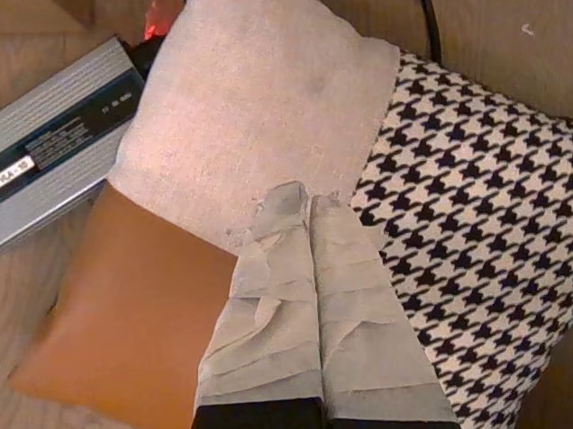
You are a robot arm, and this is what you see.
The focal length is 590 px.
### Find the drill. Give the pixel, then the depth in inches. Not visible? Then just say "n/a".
n/a

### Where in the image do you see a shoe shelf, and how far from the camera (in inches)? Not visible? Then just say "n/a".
n/a

